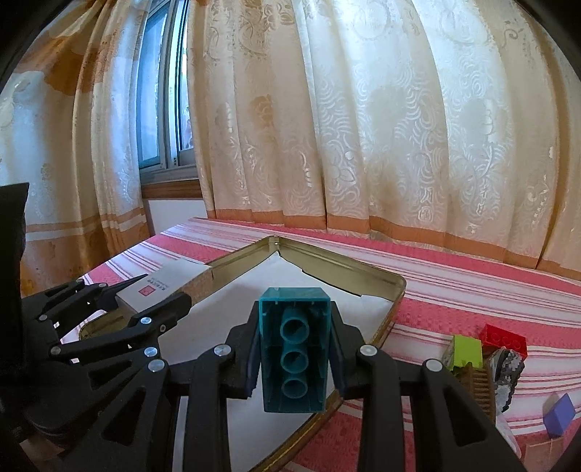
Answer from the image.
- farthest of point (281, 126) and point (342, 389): Point (281, 126)
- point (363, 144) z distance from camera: 0.37 meters
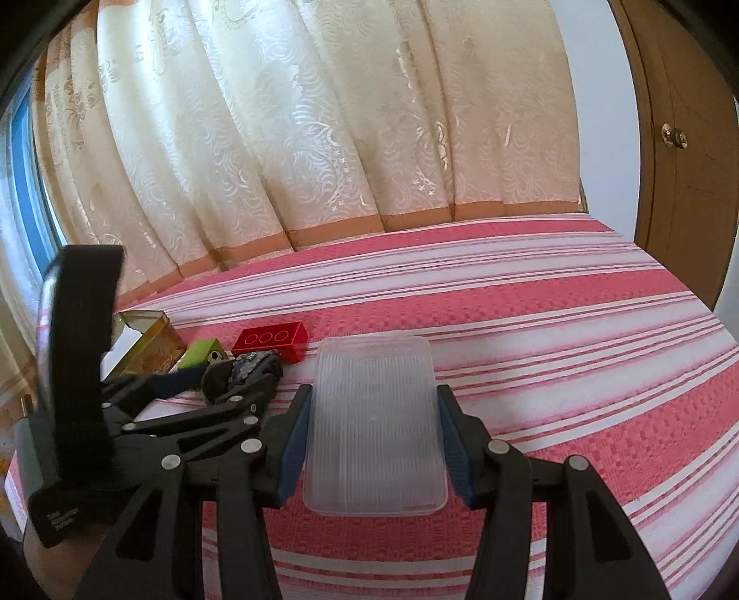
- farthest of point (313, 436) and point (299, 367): Point (299, 367)
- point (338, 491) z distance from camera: 0.09 meters
